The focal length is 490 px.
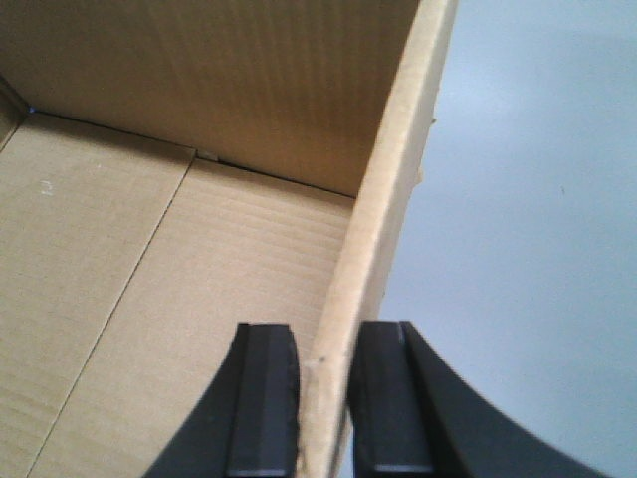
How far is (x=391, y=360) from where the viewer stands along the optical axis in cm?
9.5

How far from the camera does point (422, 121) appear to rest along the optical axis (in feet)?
0.455

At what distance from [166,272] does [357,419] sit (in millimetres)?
247

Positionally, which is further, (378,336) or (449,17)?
(449,17)

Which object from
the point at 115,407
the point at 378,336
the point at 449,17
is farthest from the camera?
the point at 115,407

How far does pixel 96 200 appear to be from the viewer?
1.112 ft

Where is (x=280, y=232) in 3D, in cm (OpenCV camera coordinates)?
(-2.4, 0.7, 31.7)

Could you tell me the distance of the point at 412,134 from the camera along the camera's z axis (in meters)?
0.117

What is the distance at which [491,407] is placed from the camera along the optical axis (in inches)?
3.03

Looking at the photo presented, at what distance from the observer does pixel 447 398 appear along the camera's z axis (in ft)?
0.259

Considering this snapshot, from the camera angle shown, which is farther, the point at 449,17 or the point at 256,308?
the point at 256,308

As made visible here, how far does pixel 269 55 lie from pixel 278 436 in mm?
194

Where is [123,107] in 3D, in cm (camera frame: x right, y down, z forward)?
(-12.9, -7.6, 32.8)

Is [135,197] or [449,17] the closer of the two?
[449,17]

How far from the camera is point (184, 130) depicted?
12.77 inches

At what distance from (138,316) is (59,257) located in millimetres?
71

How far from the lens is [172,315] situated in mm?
297

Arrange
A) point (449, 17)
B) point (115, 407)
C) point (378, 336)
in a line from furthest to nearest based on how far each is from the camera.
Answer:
1. point (115, 407)
2. point (449, 17)
3. point (378, 336)

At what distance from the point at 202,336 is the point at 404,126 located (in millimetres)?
217

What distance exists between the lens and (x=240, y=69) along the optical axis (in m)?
0.249

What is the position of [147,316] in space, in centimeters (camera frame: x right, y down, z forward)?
(-10.3, 5.7, 29.7)

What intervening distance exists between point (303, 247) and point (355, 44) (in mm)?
142

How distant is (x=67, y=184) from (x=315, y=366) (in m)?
0.314
